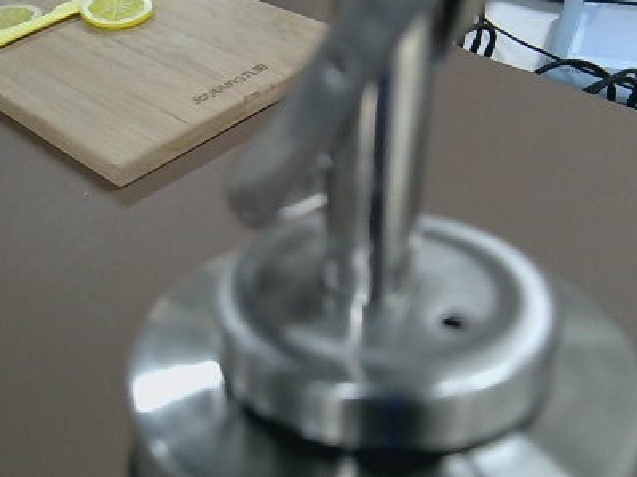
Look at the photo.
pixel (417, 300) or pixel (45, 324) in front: pixel (417, 300)
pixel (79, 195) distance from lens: 46.1 cm
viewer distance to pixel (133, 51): 57.5 cm
